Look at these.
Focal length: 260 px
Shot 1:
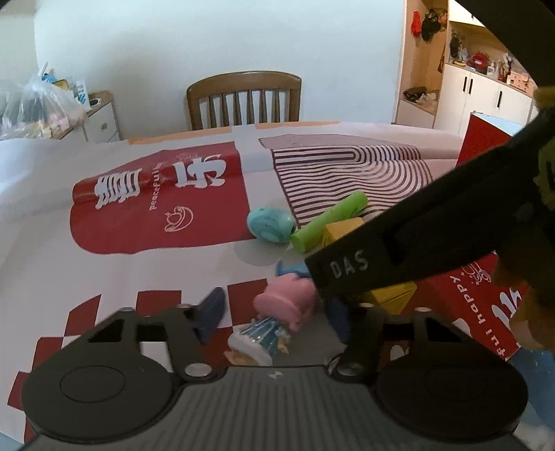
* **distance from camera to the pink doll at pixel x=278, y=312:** 125 millimeters
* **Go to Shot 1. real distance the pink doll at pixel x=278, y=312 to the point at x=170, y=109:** 1049 millimeters
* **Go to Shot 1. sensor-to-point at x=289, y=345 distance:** 144 millimeters
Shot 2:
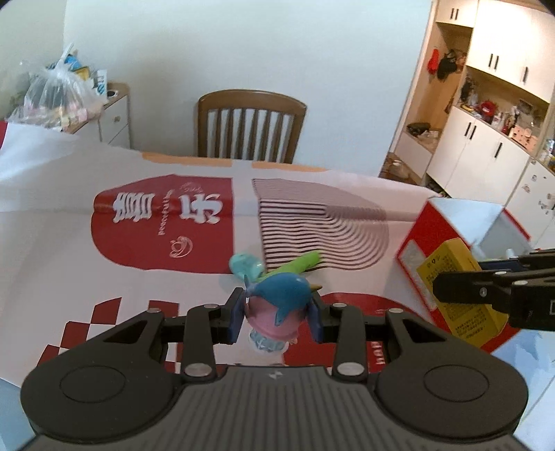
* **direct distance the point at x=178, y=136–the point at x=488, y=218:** 1160 millimeters
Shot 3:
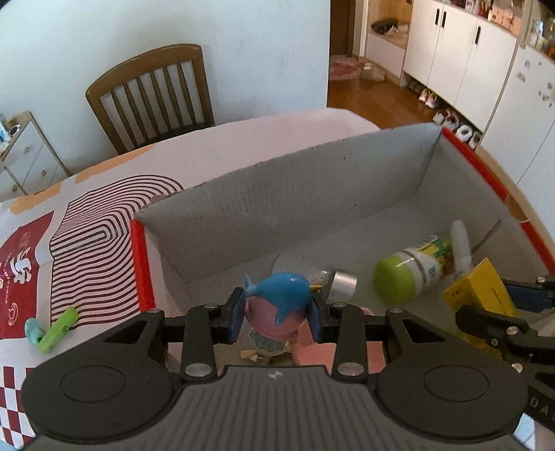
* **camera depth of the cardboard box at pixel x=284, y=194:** 201 millimeters
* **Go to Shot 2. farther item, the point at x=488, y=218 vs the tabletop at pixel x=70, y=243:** The point at x=488, y=218
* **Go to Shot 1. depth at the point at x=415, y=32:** 1901 millimeters
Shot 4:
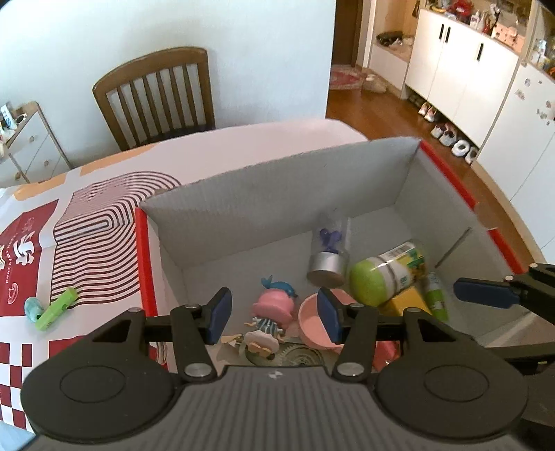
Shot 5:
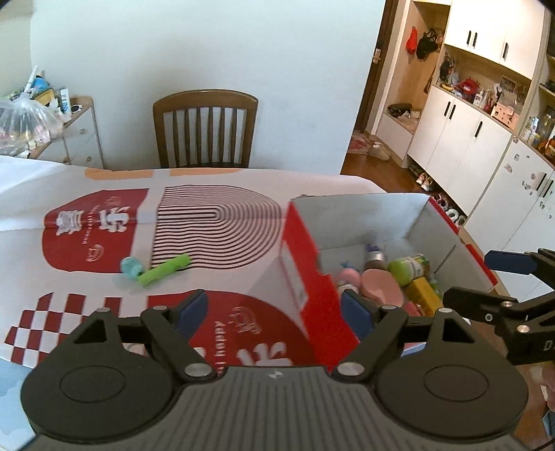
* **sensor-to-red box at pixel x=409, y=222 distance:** 453 millimeters
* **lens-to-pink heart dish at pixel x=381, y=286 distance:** 361 millimeters
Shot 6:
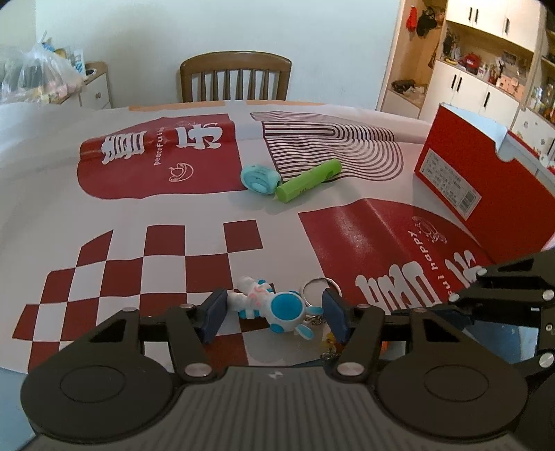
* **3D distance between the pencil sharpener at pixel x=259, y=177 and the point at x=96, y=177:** 194 millimeters
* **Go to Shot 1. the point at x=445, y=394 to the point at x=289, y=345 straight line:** 111 millimeters
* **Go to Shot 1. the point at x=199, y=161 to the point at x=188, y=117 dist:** 827 millimeters
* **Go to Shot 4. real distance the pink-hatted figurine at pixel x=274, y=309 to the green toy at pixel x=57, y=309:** 262 millimeters
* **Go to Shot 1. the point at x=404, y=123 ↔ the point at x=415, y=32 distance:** 1145 millimeters
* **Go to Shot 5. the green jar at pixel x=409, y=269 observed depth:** 368 millimeters
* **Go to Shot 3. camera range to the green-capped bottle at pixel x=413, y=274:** 186 millimeters
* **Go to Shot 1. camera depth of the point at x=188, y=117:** 960 millimeters
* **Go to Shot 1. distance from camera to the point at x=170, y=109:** 918 millimeters
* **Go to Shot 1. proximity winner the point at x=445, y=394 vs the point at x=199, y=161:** The point at x=445, y=394
